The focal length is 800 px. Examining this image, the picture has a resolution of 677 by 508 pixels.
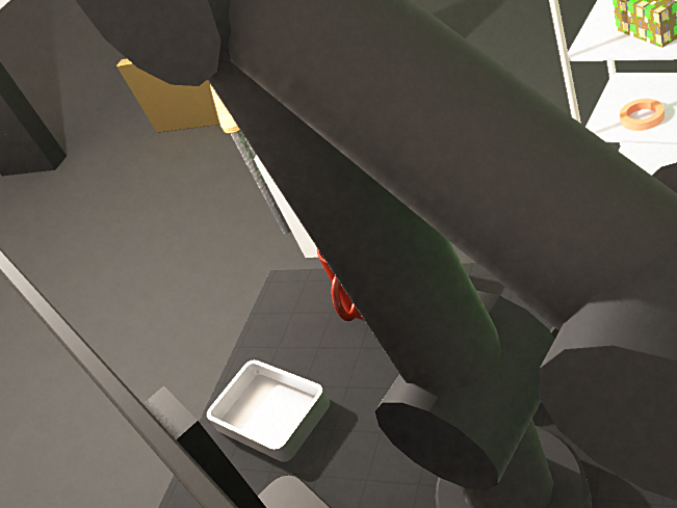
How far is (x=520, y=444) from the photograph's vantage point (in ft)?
2.106

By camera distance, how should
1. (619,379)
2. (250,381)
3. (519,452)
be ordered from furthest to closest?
(250,381)
(519,452)
(619,379)

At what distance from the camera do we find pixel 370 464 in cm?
84.8

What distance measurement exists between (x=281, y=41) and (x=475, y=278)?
25.67 inches

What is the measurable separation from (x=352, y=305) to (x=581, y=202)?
668mm

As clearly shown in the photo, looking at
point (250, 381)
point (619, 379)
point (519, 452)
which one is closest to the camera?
point (619, 379)

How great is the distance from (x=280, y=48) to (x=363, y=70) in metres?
0.046

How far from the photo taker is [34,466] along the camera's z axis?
7.660 feet

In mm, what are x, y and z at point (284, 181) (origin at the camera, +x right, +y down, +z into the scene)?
(-33, -45, 493)

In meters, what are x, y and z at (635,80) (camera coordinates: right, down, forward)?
(0.841, -0.491, 2.226)

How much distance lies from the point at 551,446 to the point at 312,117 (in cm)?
48.2

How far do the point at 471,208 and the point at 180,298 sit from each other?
239.2cm

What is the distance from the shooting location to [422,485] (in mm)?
808

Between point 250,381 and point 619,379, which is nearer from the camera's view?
point 619,379

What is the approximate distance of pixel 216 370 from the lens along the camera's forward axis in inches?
92.88

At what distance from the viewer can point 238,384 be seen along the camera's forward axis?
0.977 m

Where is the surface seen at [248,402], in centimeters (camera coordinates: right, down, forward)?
(-10.9, 18.0, 97.0)

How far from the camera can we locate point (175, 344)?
250.9 centimetres

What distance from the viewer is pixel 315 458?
87.9 cm

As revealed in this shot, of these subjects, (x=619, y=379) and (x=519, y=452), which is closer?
(x=619, y=379)

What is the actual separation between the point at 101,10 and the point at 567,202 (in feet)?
0.893

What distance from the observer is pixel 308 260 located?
101.53 inches
